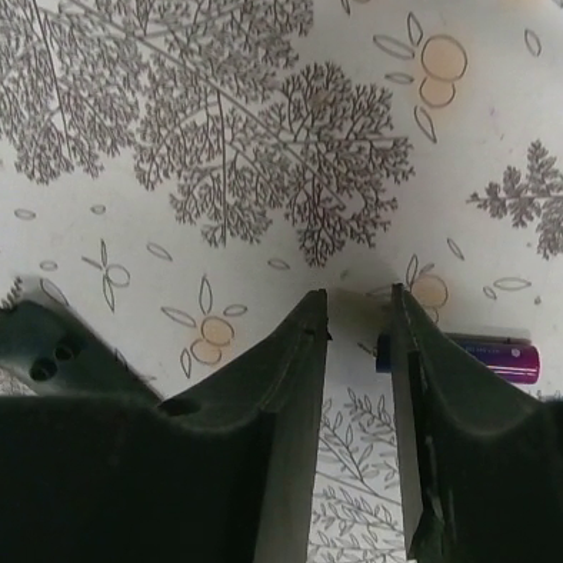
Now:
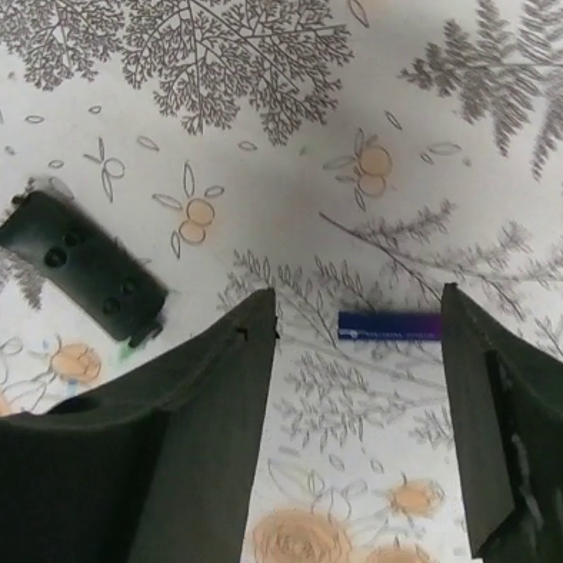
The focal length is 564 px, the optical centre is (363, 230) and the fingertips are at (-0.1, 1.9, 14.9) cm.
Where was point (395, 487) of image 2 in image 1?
out of view
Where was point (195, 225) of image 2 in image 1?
[209, 344]
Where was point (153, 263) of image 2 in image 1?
[158, 381]
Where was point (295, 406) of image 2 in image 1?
[312, 539]
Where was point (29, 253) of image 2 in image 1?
[12, 364]
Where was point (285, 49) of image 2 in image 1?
[332, 159]
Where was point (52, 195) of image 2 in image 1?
[42, 302]
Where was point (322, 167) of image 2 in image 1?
[365, 294]
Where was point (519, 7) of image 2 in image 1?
out of view
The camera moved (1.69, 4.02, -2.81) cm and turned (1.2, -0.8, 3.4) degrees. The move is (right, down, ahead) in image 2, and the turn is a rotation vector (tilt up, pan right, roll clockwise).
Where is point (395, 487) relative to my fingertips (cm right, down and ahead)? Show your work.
In image 1: out of view, so can't triangulate
Estimated depth ≈ 21.7 cm
Right of the camera = (x − centre x) × depth / focal length = (395 − 363) × 21.7 / 564 = 1.2 cm
Down from the camera = (y − centre y) × depth / focal length = (487 − 230) × 21.7 / 564 = 9.9 cm
Offset = (right, down, depth) − fingertips = (1.2, 9.9, 21.7) − (-0.1, 1.9, 14.9) = (1.3, 8.0, 6.8) cm
Would the fingertips close on that exact spot? no
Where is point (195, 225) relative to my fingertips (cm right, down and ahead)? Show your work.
In image 1: (209, 344)
Lens distortion: small
Without the rotation = (209, 344) rotated by (-1.2, 0.8, -3.4) degrees = (224, 365)
Shift in y = 365 − 225 = 140 px
Pixels from centre = 365 − 230 = 135 px
Depth = (focal length × move down − pixels from centre × move ahead) / shift = (564 × 4.02 − 135 × (-2.81)) / 140 = (2267.28 − (-379.35)) / 140 = 2646.63 / 140 = 18.9 cm
Right of the camera = (x − centre x) × depth / focal length = (195 − 363) × 18.9 / 564 = -5.6 cm
Down from the camera = (y − centre y) × depth / focal length = (225 − 230) × 18.9 / 564 = -0.2 cm
Offset = (right, down, depth) − fingertips = (-5.6, -0.2, 18.9) − (-0.1, 1.9, 14.9) = (-5.5, -2.1, 4.0) cm
Would the fingertips close on that exact spot? no
